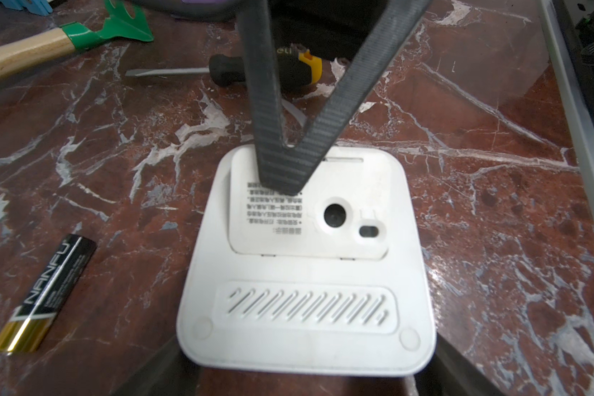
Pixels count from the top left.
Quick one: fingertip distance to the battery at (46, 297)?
~4.6 in.
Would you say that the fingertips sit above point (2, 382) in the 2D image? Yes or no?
Yes.
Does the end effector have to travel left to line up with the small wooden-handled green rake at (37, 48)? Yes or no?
Yes.
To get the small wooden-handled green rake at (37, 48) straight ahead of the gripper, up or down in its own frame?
Up.
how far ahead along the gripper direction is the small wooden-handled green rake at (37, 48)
~6.5 in.
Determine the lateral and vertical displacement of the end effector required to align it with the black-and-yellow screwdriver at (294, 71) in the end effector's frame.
Left 0.3 in; up 3.5 in.
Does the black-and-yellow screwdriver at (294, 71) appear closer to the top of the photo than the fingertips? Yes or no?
Yes.
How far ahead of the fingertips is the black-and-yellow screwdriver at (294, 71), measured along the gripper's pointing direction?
~5.5 in.
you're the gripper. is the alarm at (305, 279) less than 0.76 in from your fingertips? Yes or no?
No.
